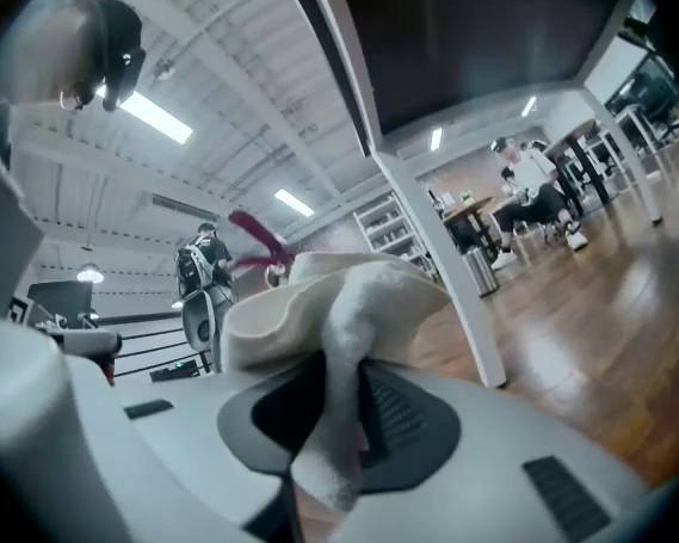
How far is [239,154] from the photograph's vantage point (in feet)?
7.691

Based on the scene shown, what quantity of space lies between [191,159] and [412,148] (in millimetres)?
4592

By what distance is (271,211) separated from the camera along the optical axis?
4218 mm

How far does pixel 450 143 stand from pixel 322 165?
3200mm

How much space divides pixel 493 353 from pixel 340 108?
3.379m

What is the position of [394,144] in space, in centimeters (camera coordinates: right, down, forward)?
(15.2, -35.0, 42.1)

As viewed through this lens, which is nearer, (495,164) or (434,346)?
(434,346)

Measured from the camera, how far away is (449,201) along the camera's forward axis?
12.425 ft

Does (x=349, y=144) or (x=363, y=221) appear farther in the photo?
(x=363, y=221)

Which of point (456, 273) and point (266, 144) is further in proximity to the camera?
point (266, 144)

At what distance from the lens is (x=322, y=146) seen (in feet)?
9.539

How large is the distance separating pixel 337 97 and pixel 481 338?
3.239m

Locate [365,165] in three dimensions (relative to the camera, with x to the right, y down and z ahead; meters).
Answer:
(0.627, -2.551, 3.894)

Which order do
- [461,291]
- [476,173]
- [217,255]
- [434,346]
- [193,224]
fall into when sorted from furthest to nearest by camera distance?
[476,173], [193,224], [217,255], [434,346], [461,291]

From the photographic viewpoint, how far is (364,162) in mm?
3797

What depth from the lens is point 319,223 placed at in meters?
4.799

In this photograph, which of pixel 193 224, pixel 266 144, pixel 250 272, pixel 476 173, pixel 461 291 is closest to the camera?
pixel 461 291

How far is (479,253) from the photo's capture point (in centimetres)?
97.8

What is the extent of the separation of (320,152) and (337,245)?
2294 millimetres

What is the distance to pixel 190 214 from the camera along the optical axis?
267.6cm

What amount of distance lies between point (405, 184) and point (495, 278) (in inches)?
42.81

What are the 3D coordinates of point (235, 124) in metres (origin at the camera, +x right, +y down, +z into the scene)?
(-1.450, -2.005, 1.845)

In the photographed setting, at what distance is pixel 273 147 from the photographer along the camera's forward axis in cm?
250.7
